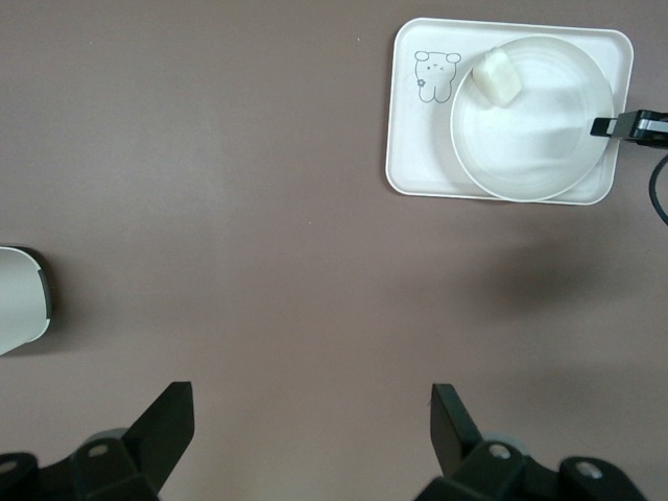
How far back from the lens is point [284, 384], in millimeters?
592 millimeters
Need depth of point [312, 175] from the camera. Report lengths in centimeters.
55 centimeters
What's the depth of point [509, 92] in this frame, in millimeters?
491 millimeters
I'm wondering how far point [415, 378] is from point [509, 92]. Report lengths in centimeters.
40 centimeters
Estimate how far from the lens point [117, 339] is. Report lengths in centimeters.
58 centimeters
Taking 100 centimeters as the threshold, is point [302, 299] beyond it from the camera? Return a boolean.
false
